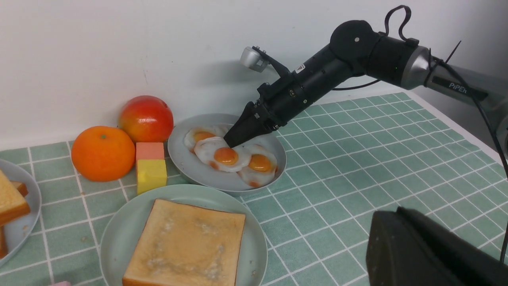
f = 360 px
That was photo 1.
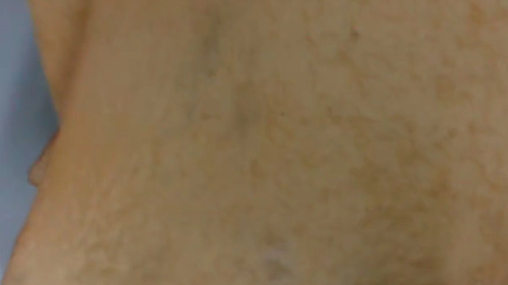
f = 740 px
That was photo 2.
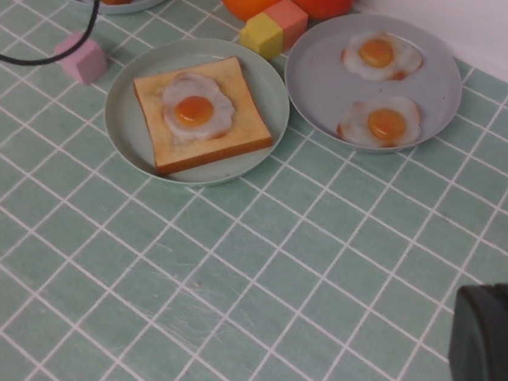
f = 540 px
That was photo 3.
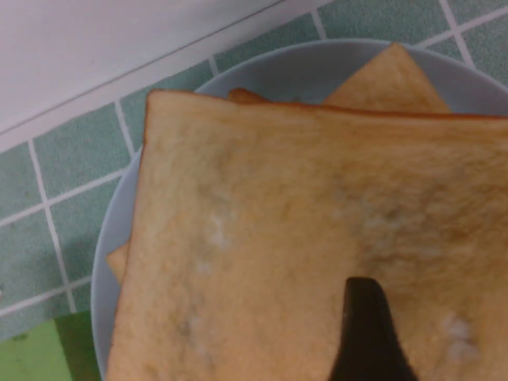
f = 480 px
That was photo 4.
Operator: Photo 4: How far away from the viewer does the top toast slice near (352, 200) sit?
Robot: It's 5.0 inches away.
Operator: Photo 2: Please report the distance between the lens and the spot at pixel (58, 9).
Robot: Roughly 5.2 inches from the viewpoint.
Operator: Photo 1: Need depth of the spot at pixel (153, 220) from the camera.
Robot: Approximately 16.9 inches.
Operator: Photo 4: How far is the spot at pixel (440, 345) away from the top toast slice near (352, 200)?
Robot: Best guess: 1.7 inches.
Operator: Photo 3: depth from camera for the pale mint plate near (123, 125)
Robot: Roughly 22.8 inches from the viewpoint.
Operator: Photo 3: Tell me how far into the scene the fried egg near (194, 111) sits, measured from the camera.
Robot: Depth: 21.9 inches.
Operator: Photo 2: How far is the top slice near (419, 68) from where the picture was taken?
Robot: 4.0 inches from the camera.
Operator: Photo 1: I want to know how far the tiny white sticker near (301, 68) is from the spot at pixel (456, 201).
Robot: About 15.3 inches.
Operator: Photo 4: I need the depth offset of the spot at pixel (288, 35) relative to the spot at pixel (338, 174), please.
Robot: By about 3.3 inches.
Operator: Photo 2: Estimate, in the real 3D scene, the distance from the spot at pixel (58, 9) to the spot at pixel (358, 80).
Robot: Best guess: 2.3 inches.
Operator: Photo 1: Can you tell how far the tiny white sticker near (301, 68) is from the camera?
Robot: Depth: 19.6 inches.
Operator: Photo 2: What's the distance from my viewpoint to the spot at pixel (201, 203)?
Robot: Roughly 4.4 inches.
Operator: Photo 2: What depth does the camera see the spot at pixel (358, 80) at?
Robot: It's 4.1 inches away.
